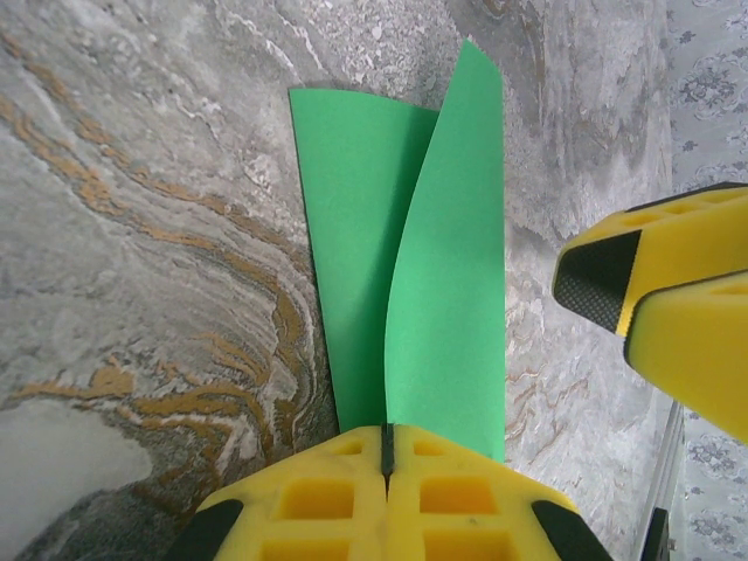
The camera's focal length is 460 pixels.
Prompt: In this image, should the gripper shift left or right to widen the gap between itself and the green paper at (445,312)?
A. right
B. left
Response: B

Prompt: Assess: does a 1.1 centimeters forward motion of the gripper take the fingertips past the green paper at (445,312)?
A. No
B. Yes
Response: A

